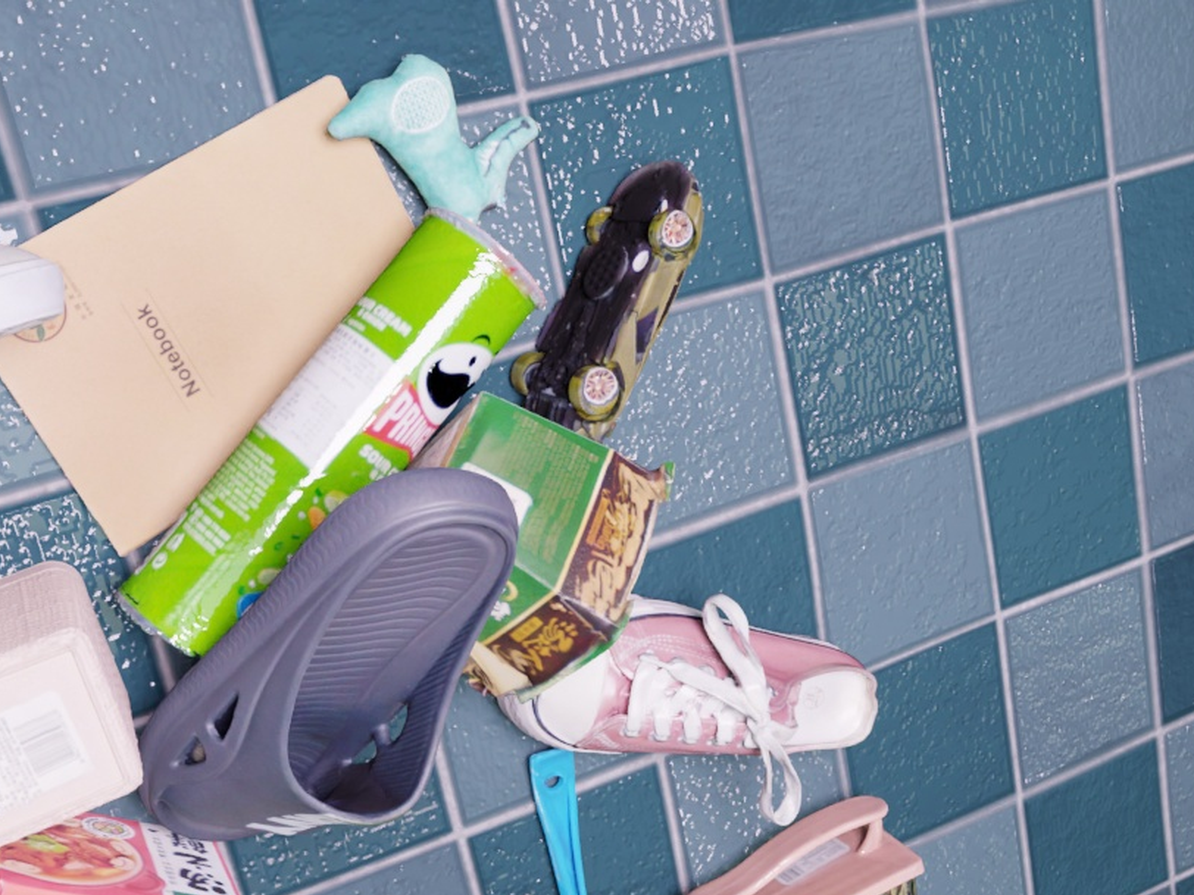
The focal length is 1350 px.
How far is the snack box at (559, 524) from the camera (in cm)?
65.2
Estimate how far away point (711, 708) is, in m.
0.698
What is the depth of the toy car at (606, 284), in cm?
68.5
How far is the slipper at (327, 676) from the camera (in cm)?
59.4
